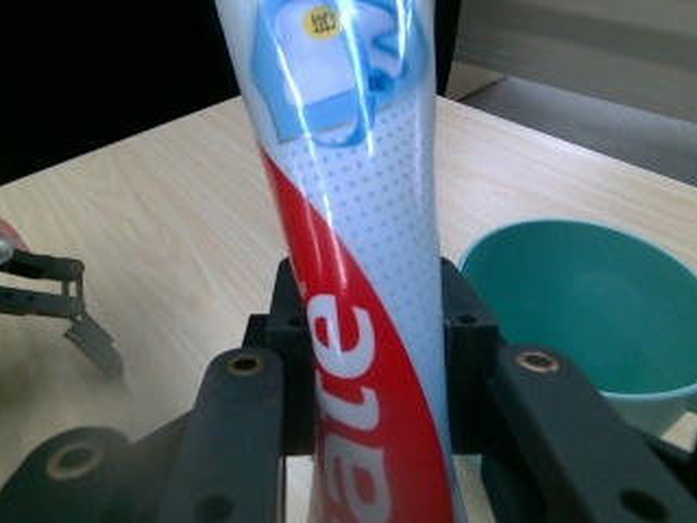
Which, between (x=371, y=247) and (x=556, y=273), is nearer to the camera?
(x=371, y=247)

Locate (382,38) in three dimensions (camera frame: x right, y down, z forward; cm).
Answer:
(0.4, -3.0, 6.3)

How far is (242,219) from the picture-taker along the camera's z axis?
392 millimetres

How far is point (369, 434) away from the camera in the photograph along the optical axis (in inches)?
2.85

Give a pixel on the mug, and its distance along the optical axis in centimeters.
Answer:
(608, 317), 21.2 centimeters

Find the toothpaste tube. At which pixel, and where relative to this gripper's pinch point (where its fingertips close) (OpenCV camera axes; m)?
[353,271], offset (-0.001, -0.005, -0.044)

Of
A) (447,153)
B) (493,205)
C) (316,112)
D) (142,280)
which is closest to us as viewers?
(316,112)

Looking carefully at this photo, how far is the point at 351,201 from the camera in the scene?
6.7cm

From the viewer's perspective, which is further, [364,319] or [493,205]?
[493,205]

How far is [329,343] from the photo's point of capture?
7.2cm

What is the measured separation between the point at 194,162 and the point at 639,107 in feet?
4.43

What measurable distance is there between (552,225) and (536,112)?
1.69 metres

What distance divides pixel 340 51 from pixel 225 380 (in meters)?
0.05

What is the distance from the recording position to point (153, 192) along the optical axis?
43.3cm

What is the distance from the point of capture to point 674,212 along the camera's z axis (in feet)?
1.19

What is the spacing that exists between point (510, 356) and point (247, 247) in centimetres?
30.7

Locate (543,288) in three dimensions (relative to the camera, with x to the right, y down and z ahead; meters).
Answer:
(0.087, 0.012, 0.218)

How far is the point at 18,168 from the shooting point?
2.262 feet

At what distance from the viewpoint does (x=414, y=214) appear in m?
0.07
